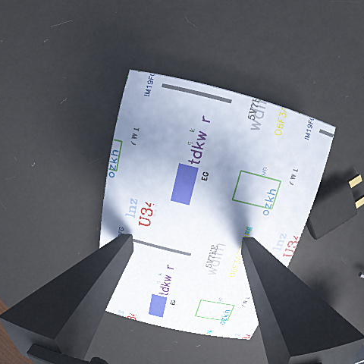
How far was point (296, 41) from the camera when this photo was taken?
149 mm

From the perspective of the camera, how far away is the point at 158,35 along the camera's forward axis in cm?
16.0

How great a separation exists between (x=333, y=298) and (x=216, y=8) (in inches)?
12.36

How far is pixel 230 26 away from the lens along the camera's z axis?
0.502 ft

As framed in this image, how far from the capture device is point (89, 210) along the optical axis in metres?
0.20

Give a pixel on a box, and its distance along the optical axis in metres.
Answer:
(205, 198), 0.139 metres

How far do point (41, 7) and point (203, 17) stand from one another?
6.71 inches

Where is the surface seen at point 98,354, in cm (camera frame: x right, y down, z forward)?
(-12.5, 24.1, 25.1)

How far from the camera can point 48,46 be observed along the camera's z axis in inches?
6.66

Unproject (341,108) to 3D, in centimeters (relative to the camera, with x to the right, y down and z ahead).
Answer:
(13.4, -6.3, 15.7)

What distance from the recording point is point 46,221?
0.21 meters

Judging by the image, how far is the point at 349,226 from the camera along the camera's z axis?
0.18 m

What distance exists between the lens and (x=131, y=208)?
5.71 inches

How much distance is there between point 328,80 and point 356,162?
0.08 metres

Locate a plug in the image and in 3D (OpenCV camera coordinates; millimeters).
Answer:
[333,207], at (124, 21, 160)

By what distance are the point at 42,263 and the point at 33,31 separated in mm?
246
